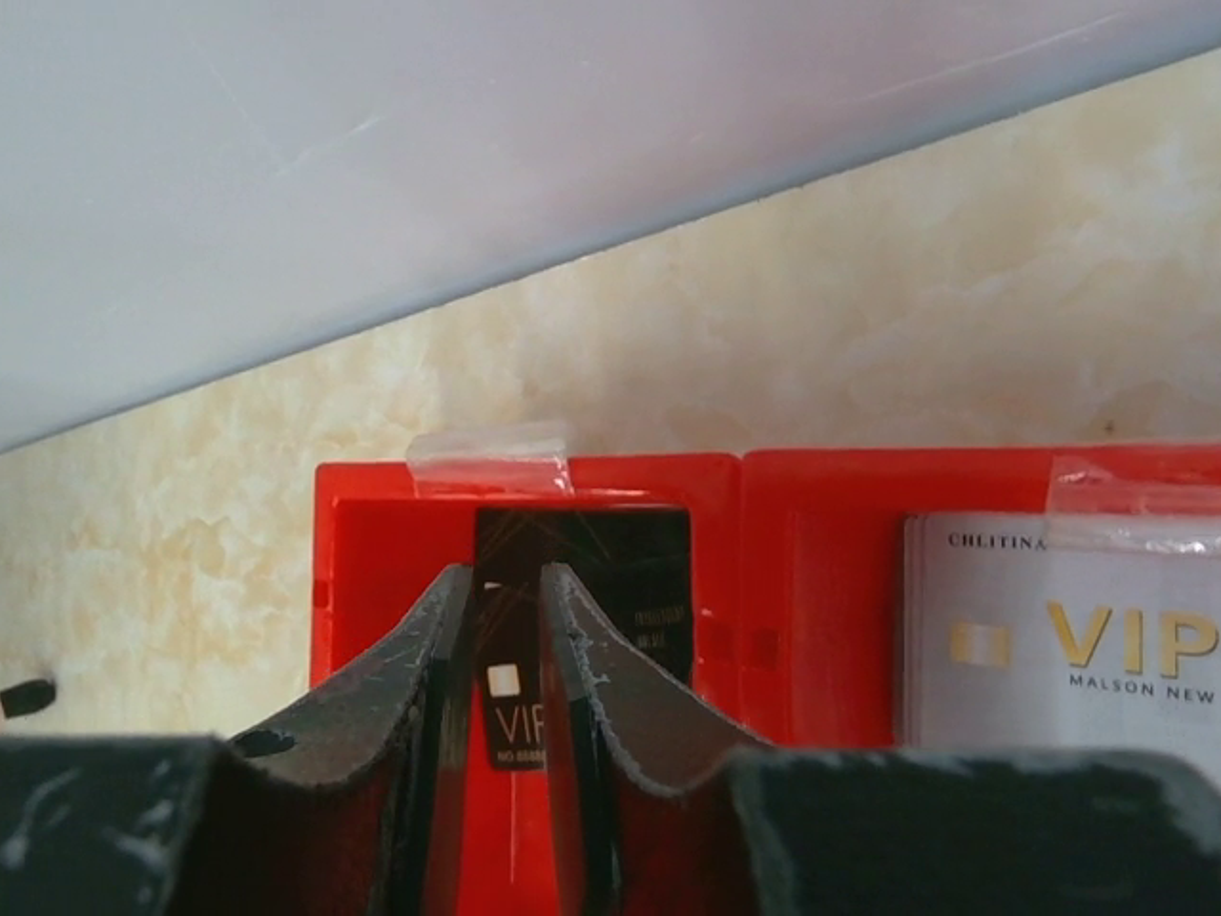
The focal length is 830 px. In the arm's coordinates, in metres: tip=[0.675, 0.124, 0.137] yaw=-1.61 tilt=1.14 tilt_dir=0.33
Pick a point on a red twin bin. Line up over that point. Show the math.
Red twin bin: at (794, 514)
Going straight down, the gripper lands at: (743, 580)
Gap right in the image ≈ 0.045 m
Gap up in the image ≈ 0.011 m
Image right, in the arm's axes = (cos(yaw), sin(yaw)) = (cos(-1.61), sin(-1.61)) = (-0.039, -0.999)
Image up, in the arm's axes = (-sin(yaw), cos(yaw)) = (0.999, -0.039)
Move = gap right × image right + gap up × image up = 0.045 × (-0.039, -0.999) + 0.011 × (0.999, -0.039) = (0.009, -0.045) m
New position = tip + move = (0.675, 0.124) + (0.009, -0.045) = (0.684, 0.079) m
Length of the move = √(0.009² + (-0.045)²) = 0.046 m
Lined up already (within 0.02 m)? 0.046 ≥ 0.02, so no
